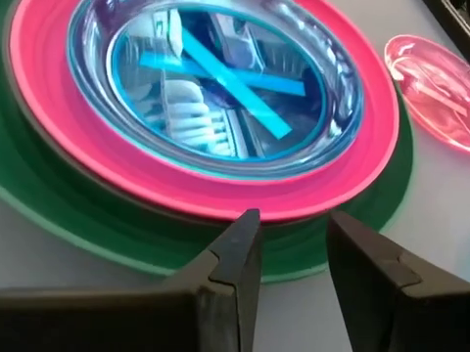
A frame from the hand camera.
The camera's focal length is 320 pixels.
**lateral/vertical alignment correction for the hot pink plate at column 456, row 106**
Right by 184 millimetres, up by 11 millimetres

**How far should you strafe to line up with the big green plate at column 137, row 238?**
Left by 54 millimetres

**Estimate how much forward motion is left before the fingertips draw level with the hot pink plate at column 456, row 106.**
231 millimetres

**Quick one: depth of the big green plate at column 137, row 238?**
110 millimetres

